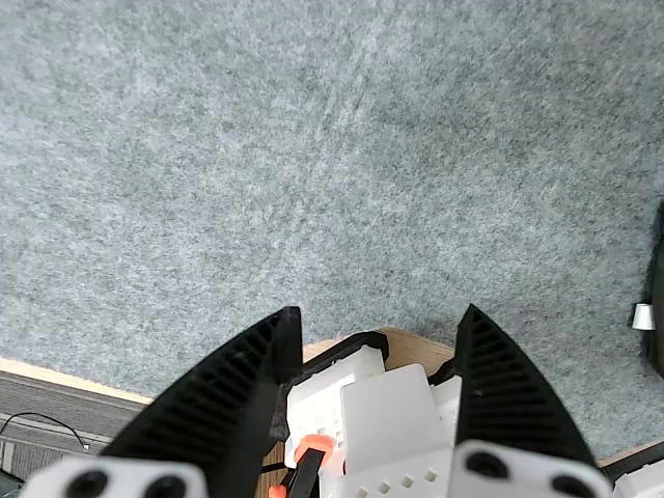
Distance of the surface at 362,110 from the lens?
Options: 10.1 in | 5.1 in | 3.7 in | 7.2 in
7.2 in
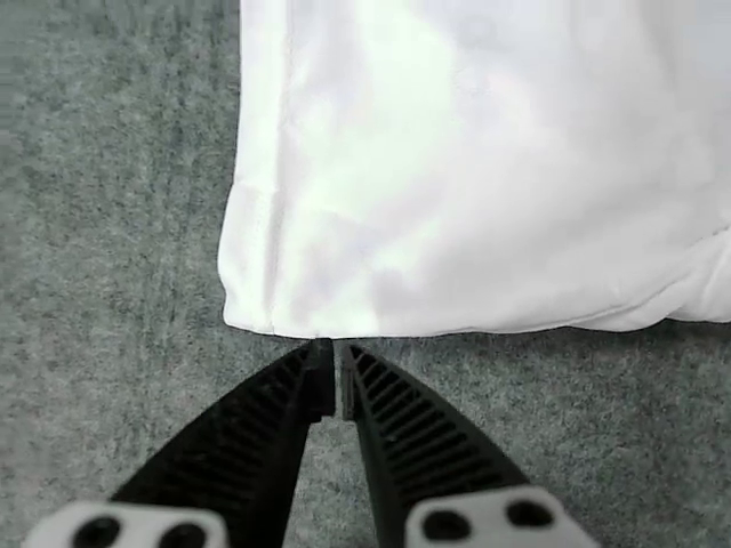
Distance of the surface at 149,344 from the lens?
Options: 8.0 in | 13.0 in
8.0 in
